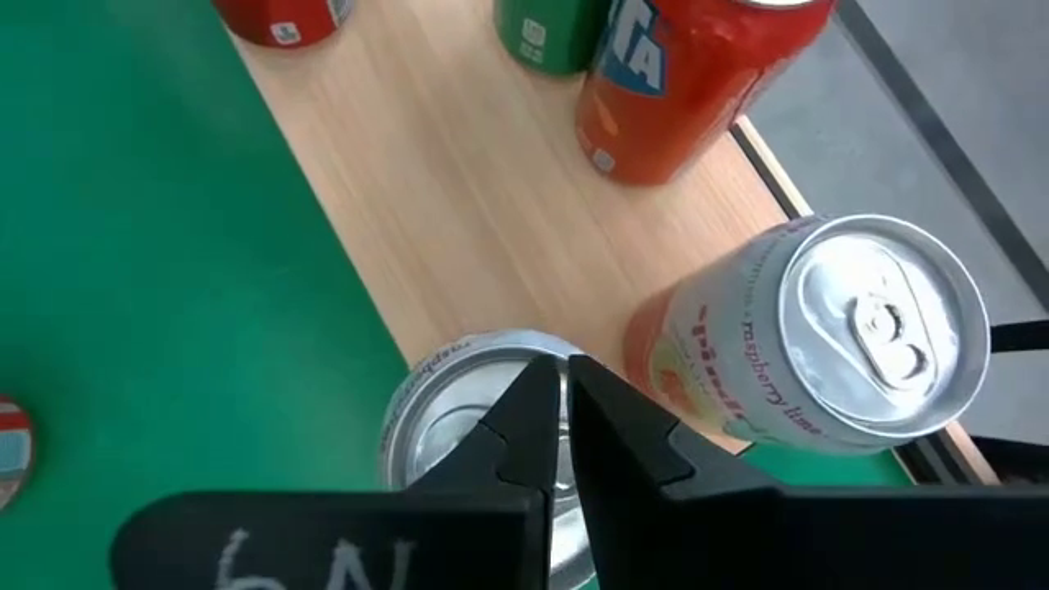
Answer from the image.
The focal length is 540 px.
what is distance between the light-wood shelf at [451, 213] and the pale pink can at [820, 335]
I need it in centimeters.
approximately 16.9 centimeters
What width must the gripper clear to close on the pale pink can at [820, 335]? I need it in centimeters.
approximately 6.0 centimeters
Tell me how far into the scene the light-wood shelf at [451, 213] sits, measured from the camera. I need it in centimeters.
approximately 25.2 centimeters
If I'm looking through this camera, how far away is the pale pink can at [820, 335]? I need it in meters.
approximately 0.127 meters
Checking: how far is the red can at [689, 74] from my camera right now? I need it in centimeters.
approximately 16.9 centimeters
